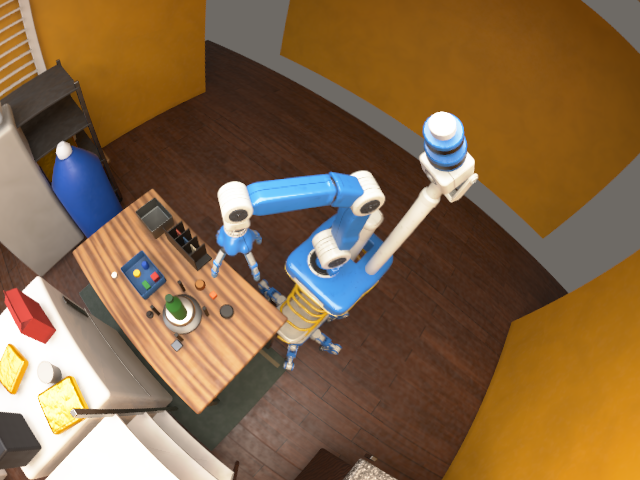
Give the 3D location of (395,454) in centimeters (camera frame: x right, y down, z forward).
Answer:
(57.7, 163.8, 177.6)

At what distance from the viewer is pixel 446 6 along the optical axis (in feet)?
8.00

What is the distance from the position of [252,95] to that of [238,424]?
3729 mm

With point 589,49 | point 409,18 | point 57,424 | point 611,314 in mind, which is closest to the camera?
point 57,424

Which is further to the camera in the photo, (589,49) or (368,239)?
(589,49)

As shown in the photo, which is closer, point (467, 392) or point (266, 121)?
point (467, 392)

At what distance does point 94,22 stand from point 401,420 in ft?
14.09

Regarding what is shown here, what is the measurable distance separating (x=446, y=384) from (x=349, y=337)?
97.8 cm

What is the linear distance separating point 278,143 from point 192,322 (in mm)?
2435

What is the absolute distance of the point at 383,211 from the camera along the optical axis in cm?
296.2

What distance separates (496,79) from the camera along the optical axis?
2.68 m

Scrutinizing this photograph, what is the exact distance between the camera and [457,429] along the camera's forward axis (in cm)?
194.6

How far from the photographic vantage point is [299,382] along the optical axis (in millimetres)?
1954

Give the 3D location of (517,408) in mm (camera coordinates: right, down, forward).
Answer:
(1518, 1295, 1636)

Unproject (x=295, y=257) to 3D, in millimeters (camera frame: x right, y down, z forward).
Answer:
(-94, 67, 1128)

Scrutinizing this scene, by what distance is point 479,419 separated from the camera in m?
1.95

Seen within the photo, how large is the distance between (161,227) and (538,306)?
3.86 meters

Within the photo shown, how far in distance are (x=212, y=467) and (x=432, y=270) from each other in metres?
2.47

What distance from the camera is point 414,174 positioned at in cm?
339.7

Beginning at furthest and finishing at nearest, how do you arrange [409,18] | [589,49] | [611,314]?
[409,18] → [589,49] → [611,314]

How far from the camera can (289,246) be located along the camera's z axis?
2.51 meters

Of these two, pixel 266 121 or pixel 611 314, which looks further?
pixel 266 121

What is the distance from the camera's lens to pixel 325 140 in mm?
3344
